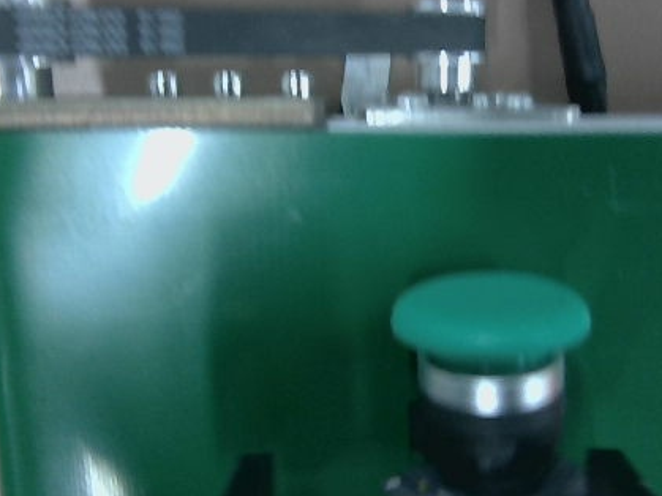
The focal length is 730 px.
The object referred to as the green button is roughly 4.1 centimeters long.
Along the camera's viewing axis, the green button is 14.7 centimeters out.
